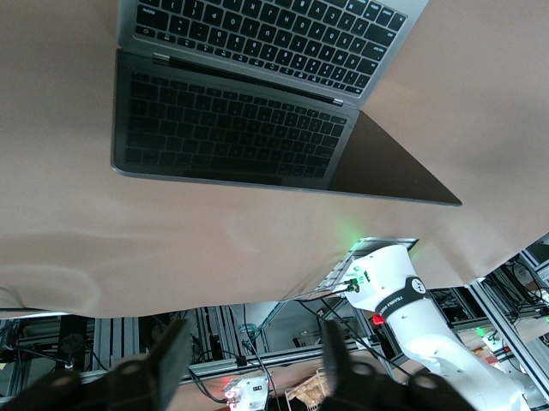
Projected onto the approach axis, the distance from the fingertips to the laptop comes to 0.20 metres.
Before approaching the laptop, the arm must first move 0.03 metres to the left and 0.17 metres up.
